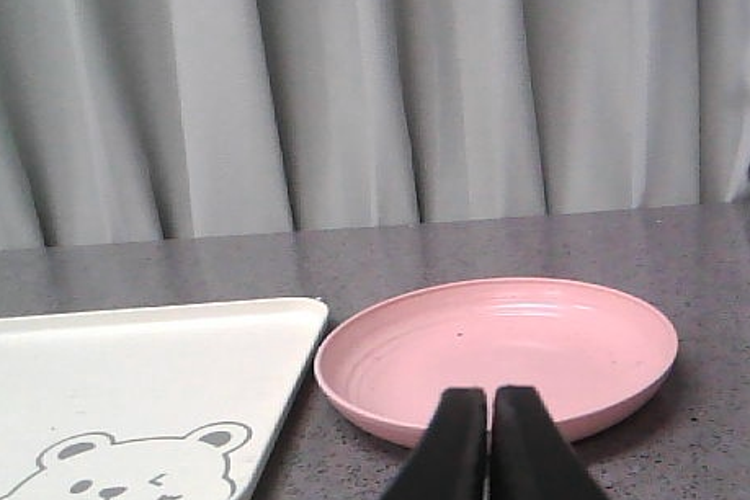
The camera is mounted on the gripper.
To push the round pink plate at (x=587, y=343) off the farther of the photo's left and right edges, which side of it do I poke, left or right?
right
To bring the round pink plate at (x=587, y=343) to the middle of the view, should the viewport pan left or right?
right
